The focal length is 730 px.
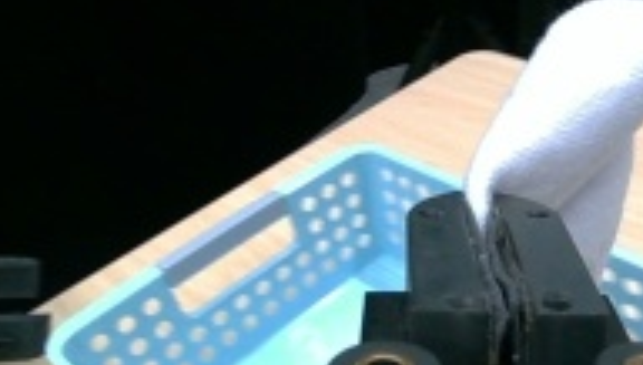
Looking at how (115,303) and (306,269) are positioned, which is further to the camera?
(306,269)

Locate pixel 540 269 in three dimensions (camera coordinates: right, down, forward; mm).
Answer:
(25, 10, 81)

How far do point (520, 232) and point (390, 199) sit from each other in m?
0.35

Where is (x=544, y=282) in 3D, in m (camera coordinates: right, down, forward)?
(0.025, 0.011, 0.079)

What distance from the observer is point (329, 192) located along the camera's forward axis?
43.4 cm

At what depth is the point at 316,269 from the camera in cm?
44.0

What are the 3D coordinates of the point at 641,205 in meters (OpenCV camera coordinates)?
(0.215, 0.016, 0.467)

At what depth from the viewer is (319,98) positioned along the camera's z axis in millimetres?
1387

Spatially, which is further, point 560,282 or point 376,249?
point 376,249

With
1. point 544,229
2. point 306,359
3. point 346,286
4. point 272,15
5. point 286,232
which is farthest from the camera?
point 272,15

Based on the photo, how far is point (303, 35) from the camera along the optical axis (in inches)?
51.01

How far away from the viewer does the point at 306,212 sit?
425 millimetres

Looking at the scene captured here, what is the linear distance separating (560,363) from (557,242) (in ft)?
0.06

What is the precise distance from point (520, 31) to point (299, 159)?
1.14m

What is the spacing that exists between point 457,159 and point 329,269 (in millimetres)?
166

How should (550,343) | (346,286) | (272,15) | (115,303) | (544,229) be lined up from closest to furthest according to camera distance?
(550,343), (544,229), (115,303), (346,286), (272,15)

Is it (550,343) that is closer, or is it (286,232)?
(550,343)

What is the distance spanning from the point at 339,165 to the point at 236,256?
0.407ft

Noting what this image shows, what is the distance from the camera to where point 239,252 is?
1.693 feet

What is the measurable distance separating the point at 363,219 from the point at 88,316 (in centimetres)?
16.9

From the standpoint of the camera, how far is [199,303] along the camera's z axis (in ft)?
1.59

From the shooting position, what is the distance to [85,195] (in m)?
1.10

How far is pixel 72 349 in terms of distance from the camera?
0.35m
